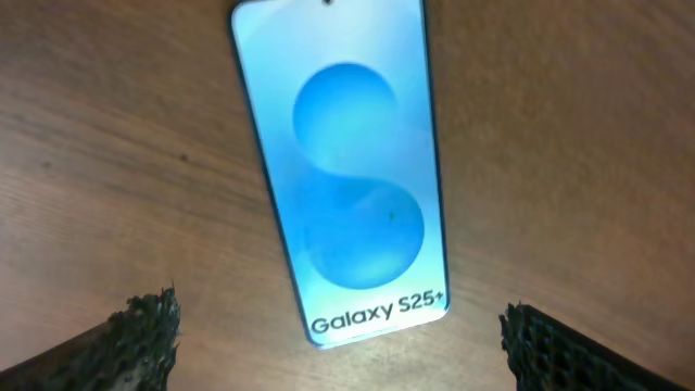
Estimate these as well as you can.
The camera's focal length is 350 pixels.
gripper pushed 12cm where it points... still short of the slim blue-screened phone @ (331,53)? Return a boolean.

false

For a straight-on approach to the slim blue-screened phone @ (331,53), what lateral and vertical repositioning does the gripper need first in centimetres? Answer in a sentence.

To line the gripper up with the slim blue-screened phone @ (331,53), it should move 0.6cm left and 6.1cm up.

